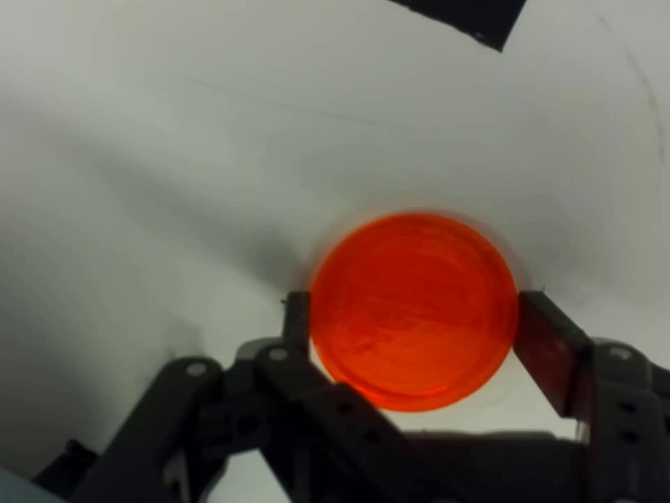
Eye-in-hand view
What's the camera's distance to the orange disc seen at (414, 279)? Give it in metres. 0.161 m
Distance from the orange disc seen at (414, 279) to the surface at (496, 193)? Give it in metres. 0.037 m
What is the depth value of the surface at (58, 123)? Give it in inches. 6.2 in
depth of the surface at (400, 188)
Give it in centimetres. 16.2 cm
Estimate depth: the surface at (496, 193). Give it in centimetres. 16.2 cm
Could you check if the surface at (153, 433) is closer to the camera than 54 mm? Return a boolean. false
